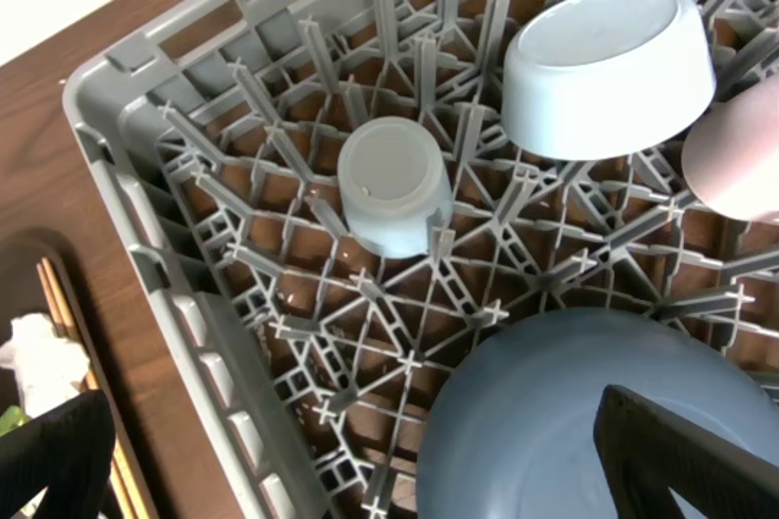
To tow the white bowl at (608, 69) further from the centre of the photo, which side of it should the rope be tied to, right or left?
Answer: right
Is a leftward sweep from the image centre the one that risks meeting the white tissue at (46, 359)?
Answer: yes
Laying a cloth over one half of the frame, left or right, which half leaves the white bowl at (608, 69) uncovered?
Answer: left
